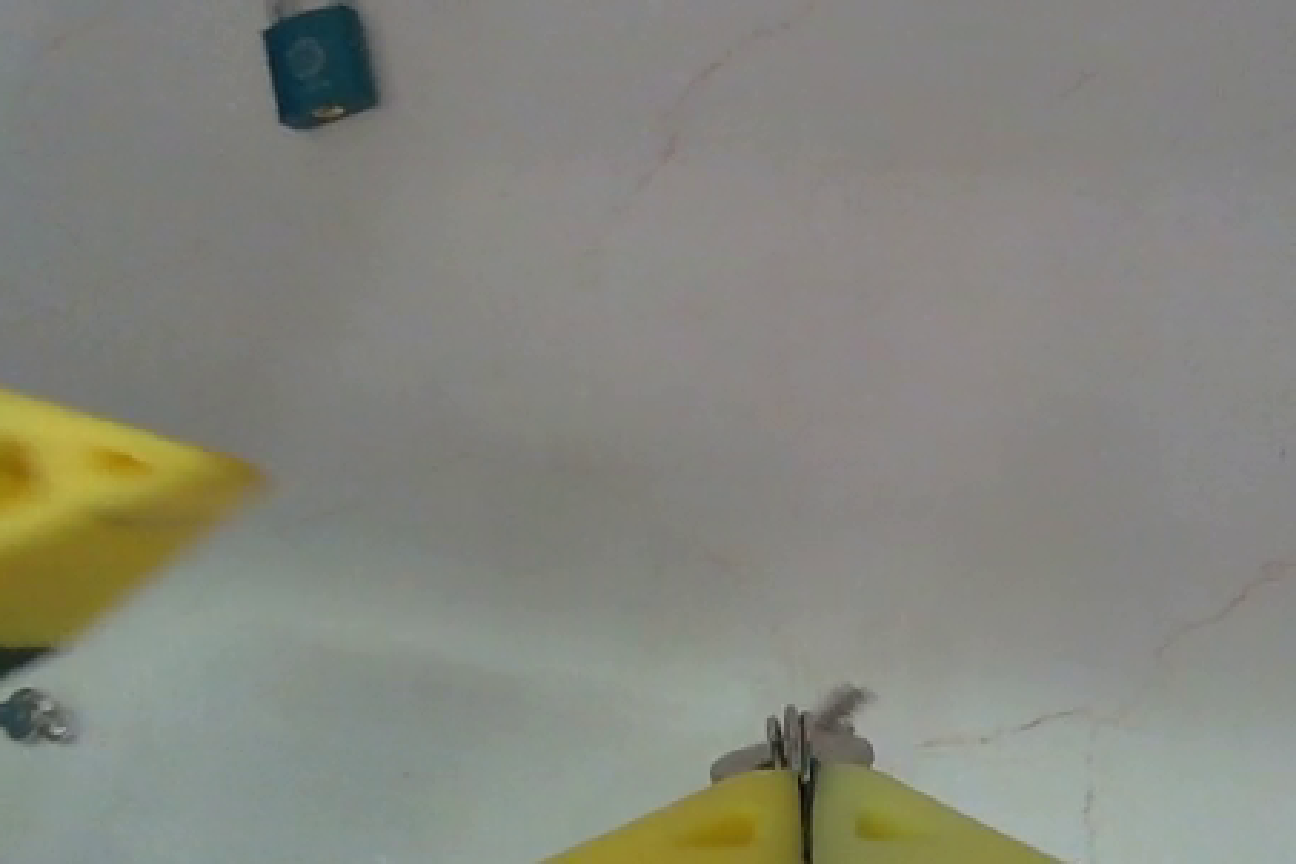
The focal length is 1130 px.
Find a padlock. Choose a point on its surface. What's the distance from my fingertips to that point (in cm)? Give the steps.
Where the fingertips would meet: at (808, 831), depth ≈ 9.4 cm
Padlock: at (318, 58), depth ≈ 27.7 cm
Forward = object depth − fingertip depth = 27.7 − 9.4 = 18.3 cm
Right of the fingertips ≈ -11.9 cm
Down from the fingertips ≈ -12.6 cm
Straight-line distance = √(forward² + right² + down²) = √(18.3² + (-11.9)² + (-12.6)²) = 25.2 cm
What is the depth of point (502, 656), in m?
0.275
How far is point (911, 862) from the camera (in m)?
0.074
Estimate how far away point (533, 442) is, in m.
0.273
